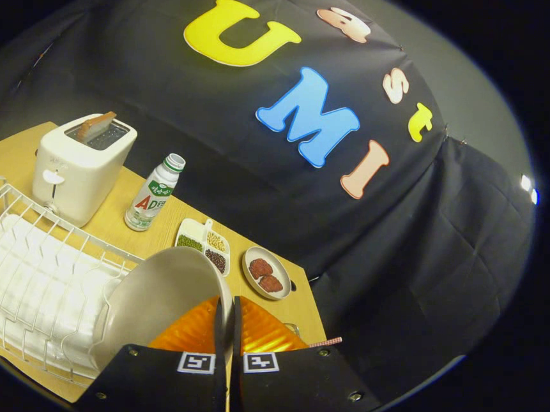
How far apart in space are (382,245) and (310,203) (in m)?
0.50

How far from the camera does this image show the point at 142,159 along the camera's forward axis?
55.7cm

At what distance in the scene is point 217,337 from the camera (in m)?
0.08

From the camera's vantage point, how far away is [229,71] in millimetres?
508

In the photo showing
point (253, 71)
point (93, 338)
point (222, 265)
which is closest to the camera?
point (93, 338)

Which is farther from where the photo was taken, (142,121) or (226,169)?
(226,169)

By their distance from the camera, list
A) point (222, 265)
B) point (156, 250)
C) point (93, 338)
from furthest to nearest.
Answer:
1. point (222, 265)
2. point (156, 250)
3. point (93, 338)

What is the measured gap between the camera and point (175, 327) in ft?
0.27

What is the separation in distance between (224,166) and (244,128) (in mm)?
163

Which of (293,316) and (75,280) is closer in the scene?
(75,280)

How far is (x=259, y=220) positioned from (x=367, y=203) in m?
0.56

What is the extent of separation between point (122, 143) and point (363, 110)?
2.752 feet

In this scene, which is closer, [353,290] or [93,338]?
[93,338]

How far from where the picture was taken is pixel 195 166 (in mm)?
640

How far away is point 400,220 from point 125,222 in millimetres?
1179

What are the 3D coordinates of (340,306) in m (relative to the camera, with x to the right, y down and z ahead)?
(0.372, 0.584, 0.944)

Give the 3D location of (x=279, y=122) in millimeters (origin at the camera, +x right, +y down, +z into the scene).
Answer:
(26, -319, 655)

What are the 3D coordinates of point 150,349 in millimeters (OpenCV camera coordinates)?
(-47, 68, 54)

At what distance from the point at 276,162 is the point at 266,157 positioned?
46 mm

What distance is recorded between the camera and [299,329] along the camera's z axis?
51.2 centimetres

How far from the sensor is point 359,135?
783 mm

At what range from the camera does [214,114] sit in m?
0.57

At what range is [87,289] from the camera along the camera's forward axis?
0.19 metres
